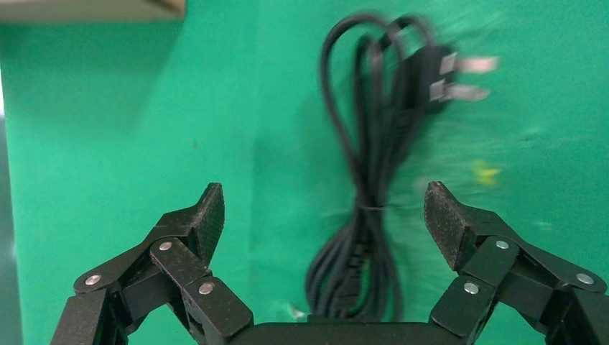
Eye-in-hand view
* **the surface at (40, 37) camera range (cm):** 25.6
